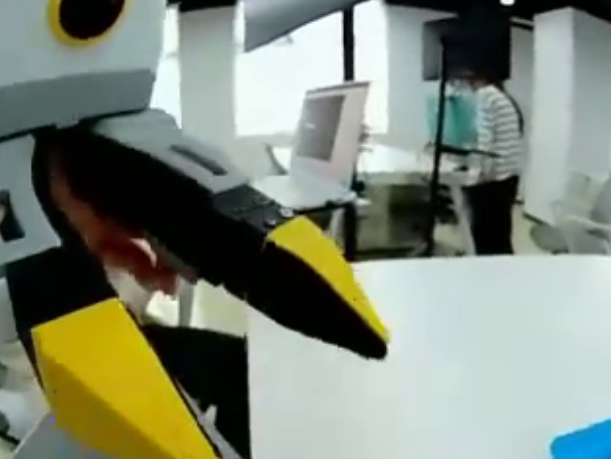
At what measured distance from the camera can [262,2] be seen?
0.969 m

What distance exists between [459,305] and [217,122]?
4.212 m

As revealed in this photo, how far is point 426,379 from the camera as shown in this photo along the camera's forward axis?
0.431m

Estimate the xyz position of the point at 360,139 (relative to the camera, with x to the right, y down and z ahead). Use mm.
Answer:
(100, -175, 779)

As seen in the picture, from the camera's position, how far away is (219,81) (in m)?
4.312

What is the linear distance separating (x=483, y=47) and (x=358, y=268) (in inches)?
53.38

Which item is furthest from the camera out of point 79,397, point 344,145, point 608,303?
point 344,145

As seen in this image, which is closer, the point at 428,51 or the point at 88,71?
the point at 88,71

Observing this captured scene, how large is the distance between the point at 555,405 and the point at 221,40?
4.654 m

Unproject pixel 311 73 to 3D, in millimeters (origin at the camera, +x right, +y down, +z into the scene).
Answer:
(33, -1736, 4336)

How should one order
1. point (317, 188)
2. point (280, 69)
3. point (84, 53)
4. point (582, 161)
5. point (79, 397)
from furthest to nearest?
point (280, 69) → point (582, 161) → point (317, 188) → point (84, 53) → point (79, 397)

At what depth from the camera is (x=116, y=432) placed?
6.9 centimetres

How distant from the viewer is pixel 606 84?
3.239 metres

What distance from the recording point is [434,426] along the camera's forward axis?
35.5 centimetres

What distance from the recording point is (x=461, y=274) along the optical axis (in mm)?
731

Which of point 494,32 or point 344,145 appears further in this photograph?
point 494,32

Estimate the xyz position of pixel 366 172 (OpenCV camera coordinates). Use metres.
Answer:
(0.309, -0.303, 2.146)

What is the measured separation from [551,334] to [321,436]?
0.381 m

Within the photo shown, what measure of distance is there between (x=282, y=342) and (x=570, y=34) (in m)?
4.192

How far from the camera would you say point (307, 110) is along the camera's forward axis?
1036 millimetres

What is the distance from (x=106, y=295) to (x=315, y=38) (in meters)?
4.678

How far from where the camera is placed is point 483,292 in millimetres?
655

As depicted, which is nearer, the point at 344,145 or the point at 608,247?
the point at 344,145
